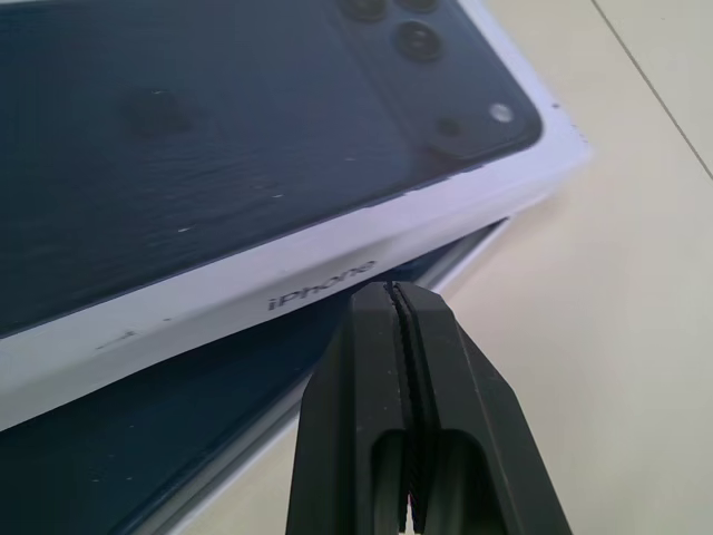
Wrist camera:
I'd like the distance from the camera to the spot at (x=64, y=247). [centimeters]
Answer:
About 8.9 cm
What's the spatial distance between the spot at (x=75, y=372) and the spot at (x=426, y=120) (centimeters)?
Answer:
About 10.7 cm
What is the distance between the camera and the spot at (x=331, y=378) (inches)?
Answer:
About 2.7 in
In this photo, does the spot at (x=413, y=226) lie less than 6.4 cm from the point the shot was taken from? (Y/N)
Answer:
N
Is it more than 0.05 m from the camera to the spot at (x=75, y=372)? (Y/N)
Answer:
Y
